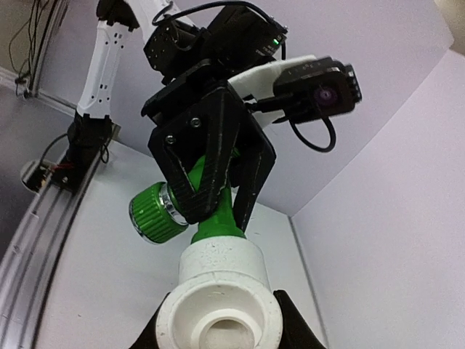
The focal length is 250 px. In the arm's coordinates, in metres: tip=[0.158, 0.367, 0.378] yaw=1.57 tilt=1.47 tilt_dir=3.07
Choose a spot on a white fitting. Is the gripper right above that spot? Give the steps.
White fitting: pixel (223, 307)
Spot straight below the gripper: (232, 300)
Gap right in the picture ≈ -0.012 m
Gap up in the picture ≈ -0.010 m
Picture right, in the arm's axes = (cos(yaw), sin(yaw)) = (cos(1.57), sin(1.57)) = (0.001, 1.000)
Picture up, in the arm's axes = (-sin(yaw), cos(yaw)) = (-1.000, 0.001)
Move = gap right * picture right + gap up * picture up = -0.012 * (0.001, 1.000) + (-0.010) * (-1.000, 0.001) = (0.010, -0.012) m
Goal = tip + move = (0.158, 0.367) + (0.010, -0.012) = (0.168, 0.355) m
Distance to move = sqrt(0.010^2 + (-0.012)^2) = 0.016 m
Lined up (within 0.02 m)? 0.016 < 0.02, so yes
